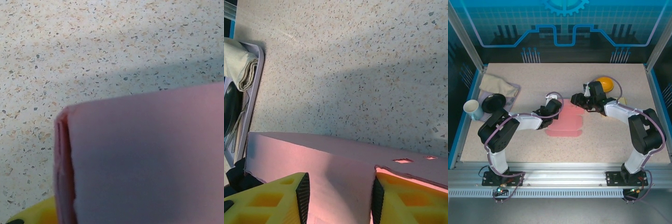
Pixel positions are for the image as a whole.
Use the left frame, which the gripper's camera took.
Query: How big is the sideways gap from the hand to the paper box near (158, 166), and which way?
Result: 11 millimeters right
